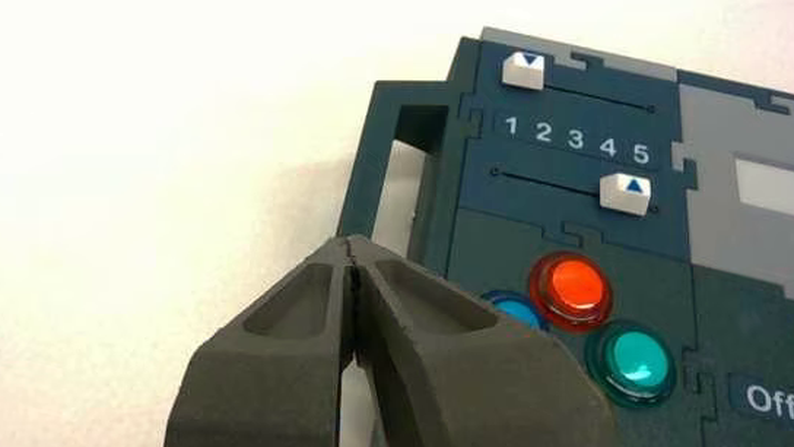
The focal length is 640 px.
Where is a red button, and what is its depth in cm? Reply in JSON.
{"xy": [568, 285], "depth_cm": 24.8}
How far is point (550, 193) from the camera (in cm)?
27.9
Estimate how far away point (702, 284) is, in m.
0.26
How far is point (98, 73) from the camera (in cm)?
41.4
